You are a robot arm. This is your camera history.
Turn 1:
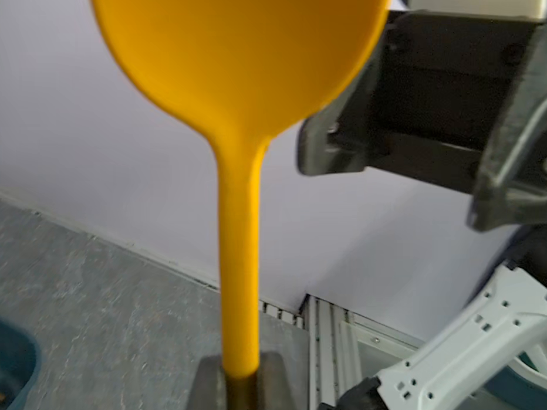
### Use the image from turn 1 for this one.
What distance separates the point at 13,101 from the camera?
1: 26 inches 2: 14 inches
1

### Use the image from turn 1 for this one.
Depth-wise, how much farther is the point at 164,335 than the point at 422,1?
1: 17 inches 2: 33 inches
1

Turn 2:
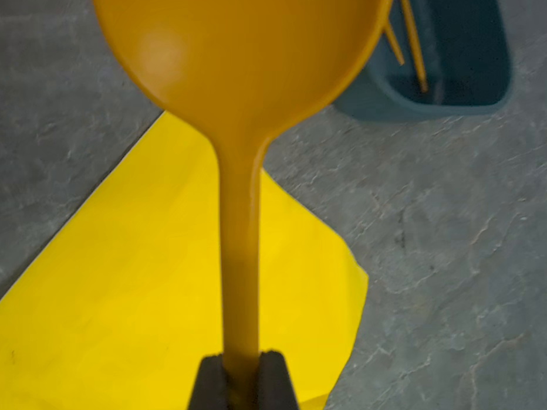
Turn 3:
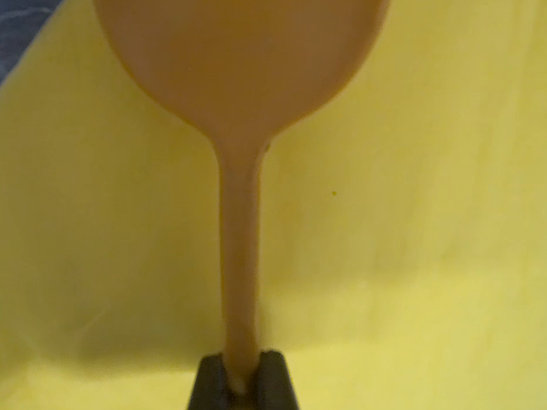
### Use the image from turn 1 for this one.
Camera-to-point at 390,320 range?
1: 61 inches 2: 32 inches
2

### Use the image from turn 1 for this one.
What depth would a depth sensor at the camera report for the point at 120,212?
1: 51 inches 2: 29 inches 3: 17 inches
2

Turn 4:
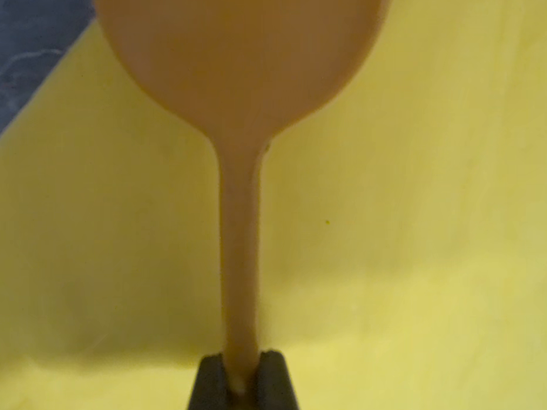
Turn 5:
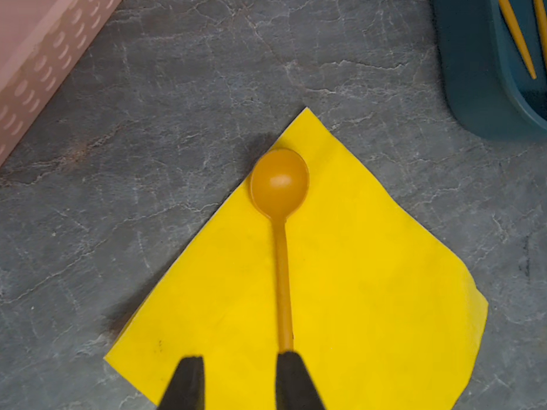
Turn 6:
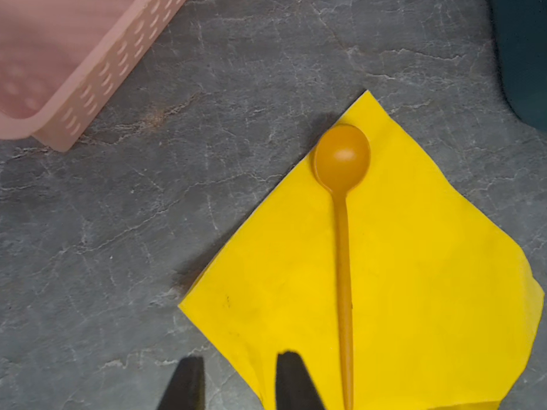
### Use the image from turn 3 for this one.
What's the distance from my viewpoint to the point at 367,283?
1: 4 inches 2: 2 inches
1

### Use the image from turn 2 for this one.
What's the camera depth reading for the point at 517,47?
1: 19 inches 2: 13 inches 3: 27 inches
1

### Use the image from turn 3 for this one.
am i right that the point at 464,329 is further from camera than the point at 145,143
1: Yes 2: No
1

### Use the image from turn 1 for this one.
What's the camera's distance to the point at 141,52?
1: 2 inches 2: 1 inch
1

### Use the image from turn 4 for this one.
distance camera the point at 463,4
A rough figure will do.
3 inches

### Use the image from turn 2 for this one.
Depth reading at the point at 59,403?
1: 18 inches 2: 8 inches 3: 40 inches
2

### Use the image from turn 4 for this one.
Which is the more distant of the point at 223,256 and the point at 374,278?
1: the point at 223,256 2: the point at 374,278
2

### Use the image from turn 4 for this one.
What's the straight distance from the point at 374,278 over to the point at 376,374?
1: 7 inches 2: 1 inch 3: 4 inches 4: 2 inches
2

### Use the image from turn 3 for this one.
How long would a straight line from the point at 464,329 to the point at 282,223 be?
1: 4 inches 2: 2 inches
2

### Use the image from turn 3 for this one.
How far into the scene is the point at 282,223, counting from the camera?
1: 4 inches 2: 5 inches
1

